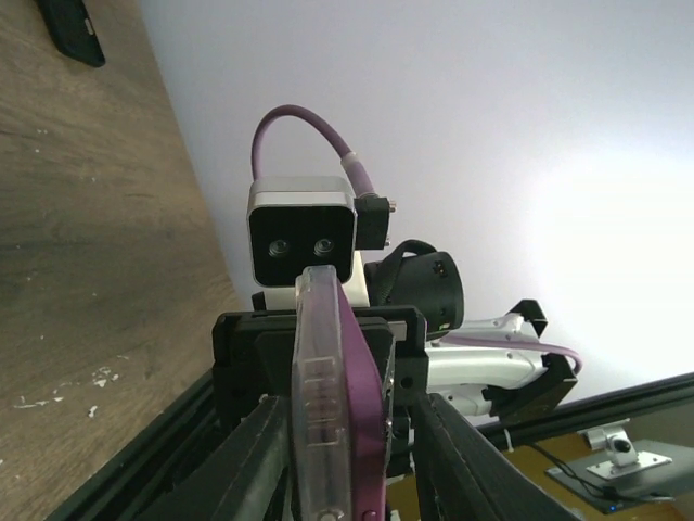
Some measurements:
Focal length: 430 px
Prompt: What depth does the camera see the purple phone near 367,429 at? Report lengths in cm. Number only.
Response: 8.1

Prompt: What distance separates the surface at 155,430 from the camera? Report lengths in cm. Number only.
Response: 44.2

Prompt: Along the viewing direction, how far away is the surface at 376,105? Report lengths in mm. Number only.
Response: 761

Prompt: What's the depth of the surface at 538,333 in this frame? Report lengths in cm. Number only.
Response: 43.6

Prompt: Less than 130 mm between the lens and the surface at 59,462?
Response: Nope

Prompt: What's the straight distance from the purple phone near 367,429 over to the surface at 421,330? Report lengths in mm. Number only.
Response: 130

